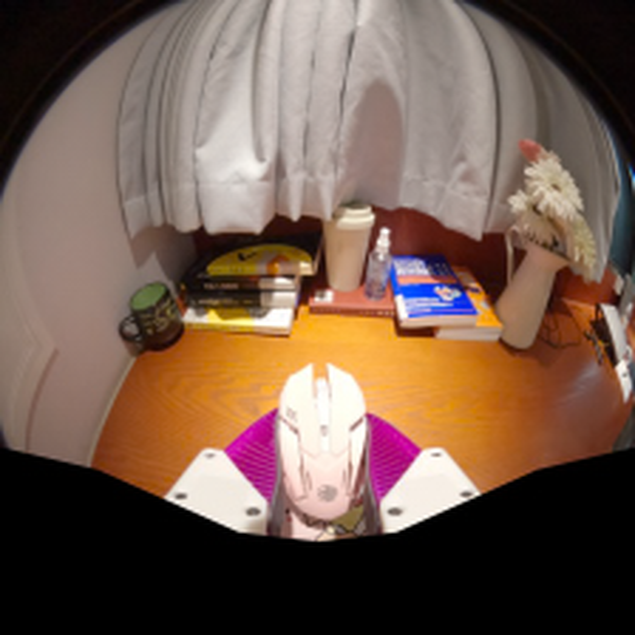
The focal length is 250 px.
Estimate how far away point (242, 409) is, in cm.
31.6
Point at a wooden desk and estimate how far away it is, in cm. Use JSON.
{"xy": [426, 384], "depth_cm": 34.1}
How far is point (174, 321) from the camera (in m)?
0.39
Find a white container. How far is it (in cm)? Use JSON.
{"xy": [350, 248], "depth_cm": 40.6}
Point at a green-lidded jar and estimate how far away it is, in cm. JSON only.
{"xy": [151, 313], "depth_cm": 34.2}
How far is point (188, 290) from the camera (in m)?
0.44
